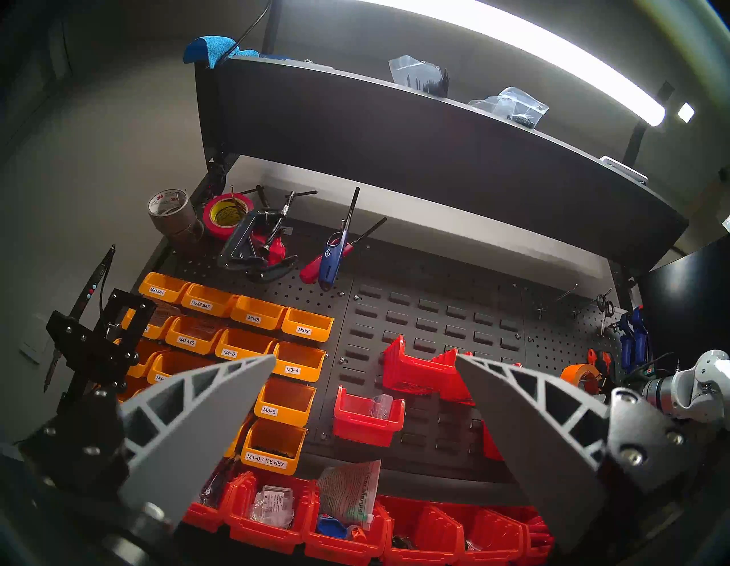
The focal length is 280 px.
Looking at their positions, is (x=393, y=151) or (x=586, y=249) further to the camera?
(x=586, y=249)

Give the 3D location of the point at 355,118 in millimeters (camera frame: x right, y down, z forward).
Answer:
(-20, -402, 643)

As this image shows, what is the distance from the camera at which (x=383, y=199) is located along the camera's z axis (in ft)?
3.20

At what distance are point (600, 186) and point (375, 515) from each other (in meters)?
0.89

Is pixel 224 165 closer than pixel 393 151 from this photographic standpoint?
No

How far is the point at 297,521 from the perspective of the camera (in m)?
0.32

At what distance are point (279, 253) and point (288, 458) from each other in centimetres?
37.0

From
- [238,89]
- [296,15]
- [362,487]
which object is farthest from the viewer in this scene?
[296,15]

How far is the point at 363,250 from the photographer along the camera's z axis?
0.72 meters

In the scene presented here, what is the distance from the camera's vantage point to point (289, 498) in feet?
1.25

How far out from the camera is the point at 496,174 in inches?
27.45

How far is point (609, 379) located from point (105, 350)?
1.08m

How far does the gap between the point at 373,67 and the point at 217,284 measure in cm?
105.5

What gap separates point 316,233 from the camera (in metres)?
0.73

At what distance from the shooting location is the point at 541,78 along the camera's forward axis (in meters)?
0.92

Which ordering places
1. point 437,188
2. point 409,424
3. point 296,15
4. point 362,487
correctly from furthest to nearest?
1. point 296,15
2. point 437,188
3. point 409,424
4. point 362,487

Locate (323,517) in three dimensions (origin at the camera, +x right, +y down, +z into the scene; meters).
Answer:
(-0.056, 0.320, 0.338)

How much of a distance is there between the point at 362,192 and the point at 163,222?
64.5 cm

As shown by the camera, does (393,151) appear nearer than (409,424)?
No

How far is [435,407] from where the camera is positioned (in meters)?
0.57

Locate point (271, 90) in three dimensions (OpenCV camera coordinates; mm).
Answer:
(-224, -465, 607)

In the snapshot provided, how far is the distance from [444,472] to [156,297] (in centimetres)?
66.5

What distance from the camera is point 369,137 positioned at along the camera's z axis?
68.4 centimetres
